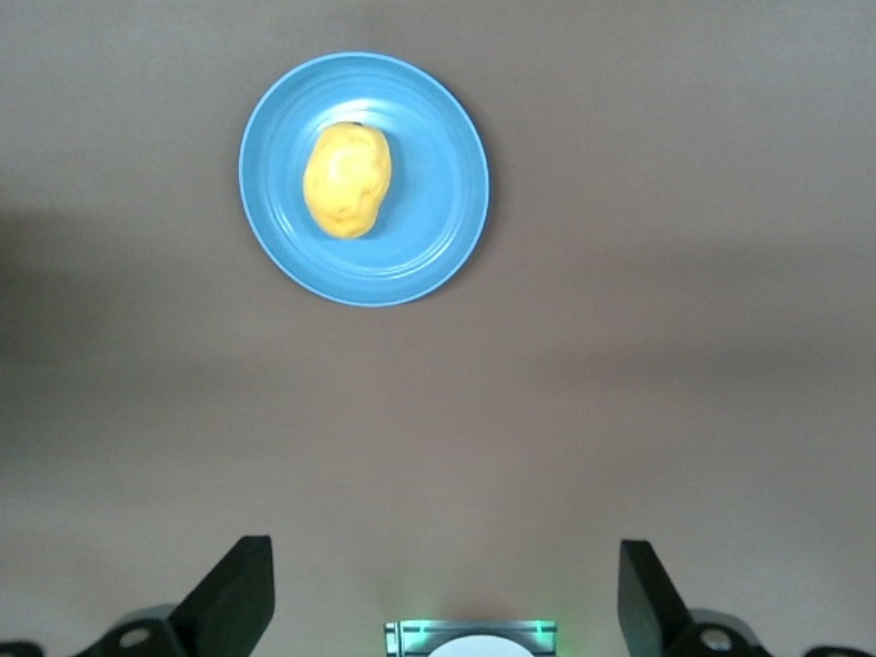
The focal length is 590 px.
During a right-to-left gripper sweep in the camera's view, is the potato reached before or after the gripper's present spot? Format: JSON
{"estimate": "after"}

From the camera's view, to sweep the potato away from the gripper, do you sweep to the right? Format: JSON
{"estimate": "no"}

